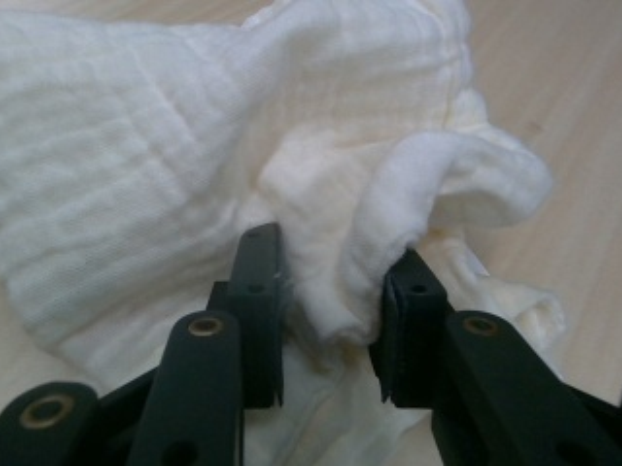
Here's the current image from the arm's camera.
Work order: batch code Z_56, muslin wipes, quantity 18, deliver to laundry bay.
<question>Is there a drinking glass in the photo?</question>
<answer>No, there isn't one.</answer>
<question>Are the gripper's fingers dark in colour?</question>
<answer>Yes, the gripper's fingers are black.</answer>
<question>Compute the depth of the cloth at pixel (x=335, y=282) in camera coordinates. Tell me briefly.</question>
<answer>About 9.4 centimetres from the camera.</answer>
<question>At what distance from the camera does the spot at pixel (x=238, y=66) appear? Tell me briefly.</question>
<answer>Depth: 10.0 centimetres.</answer>
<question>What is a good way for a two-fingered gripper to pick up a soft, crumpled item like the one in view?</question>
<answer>Pinch a raised fold and lift</answer>
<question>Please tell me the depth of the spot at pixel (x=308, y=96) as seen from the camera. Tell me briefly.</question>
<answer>About 11.5 centimetres.</answer>
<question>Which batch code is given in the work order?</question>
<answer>Z_56</answer>
